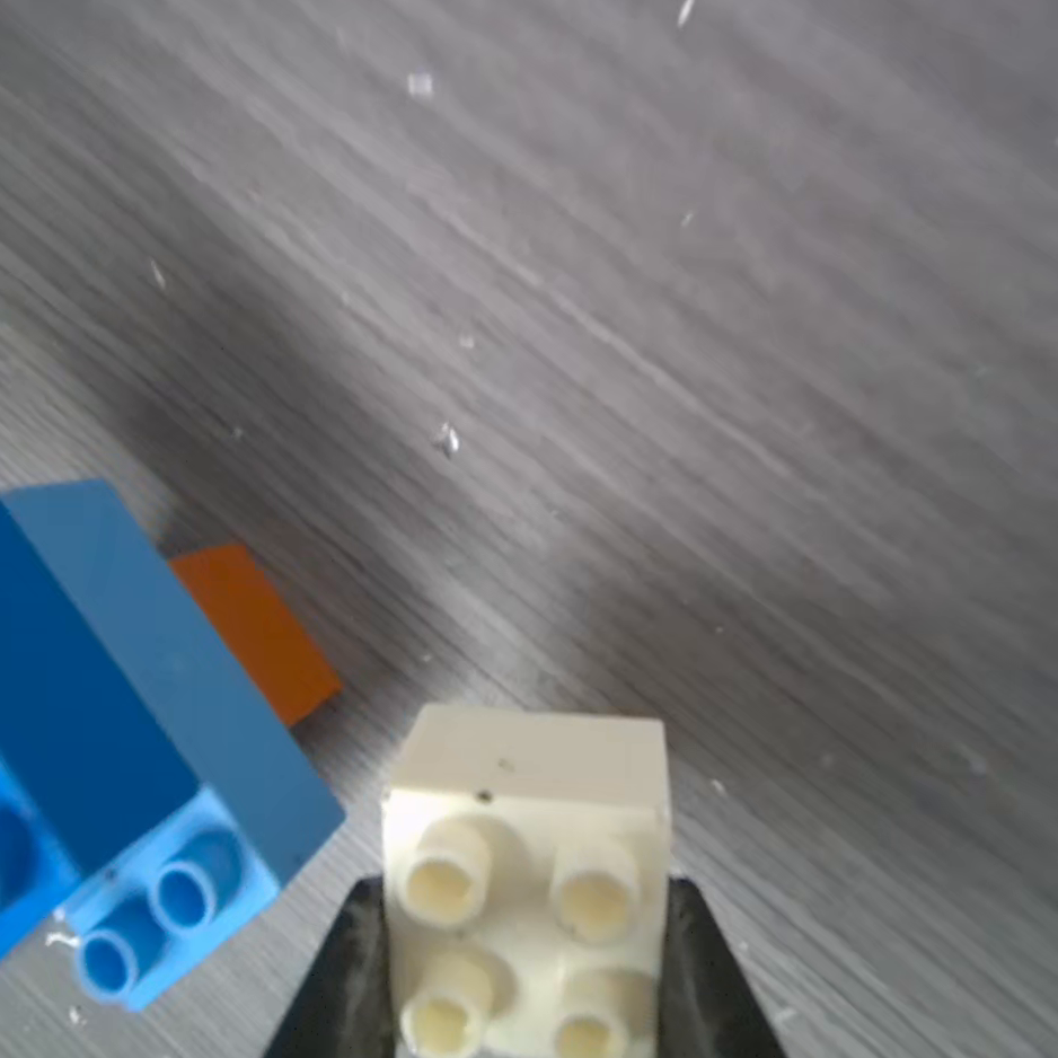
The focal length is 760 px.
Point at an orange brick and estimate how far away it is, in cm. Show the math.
Pixel: (231, 590)
Edge pixels: (202, 550), (316, 707)
Span in pixels = sqrt((316 - 202)^2 + (707 - 550)^2) = 194 px
Real span ≈ 3.1 cm
Distance = focal length * real span / span in pixels = 760 * 3.1 / 194 = 12.1 cm
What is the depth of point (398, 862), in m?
0.080
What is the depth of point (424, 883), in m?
0.079
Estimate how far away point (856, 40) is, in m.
0.107
